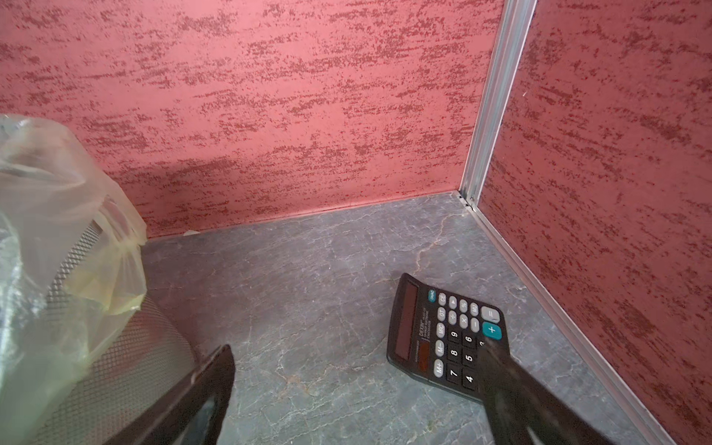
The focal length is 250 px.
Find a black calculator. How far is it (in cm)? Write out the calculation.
Location: (441, 323)
Opposite edges: (429, 383), (462, 295)
Size in the image = sqrt((462 - 429)^2 + (383 - 295)^2) = 94 px
Physical size: about 12.1 cm
Distance = focal length * physical size / size in the image = 250 * 12.1 / 94 = 32.2 cm
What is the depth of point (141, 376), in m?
0.22
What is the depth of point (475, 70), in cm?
44.3
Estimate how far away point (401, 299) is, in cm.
32.9
